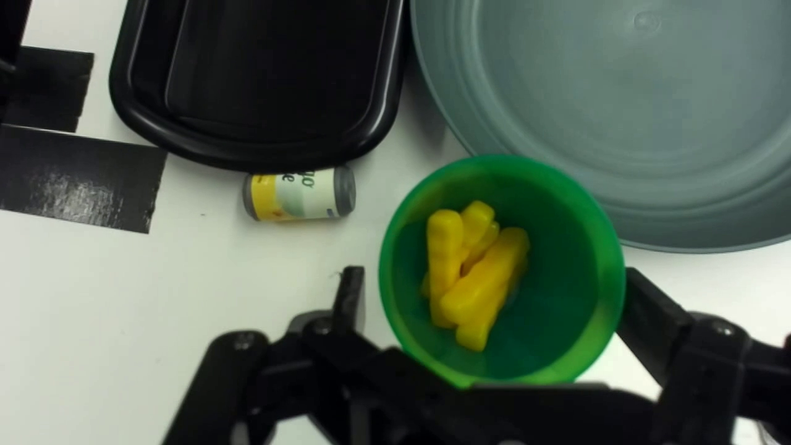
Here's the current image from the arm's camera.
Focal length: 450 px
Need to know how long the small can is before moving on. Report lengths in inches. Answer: approx. 2.2 inches
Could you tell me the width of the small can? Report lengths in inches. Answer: approx. 0.9 inches
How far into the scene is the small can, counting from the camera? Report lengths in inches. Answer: approx. 8.8 inches
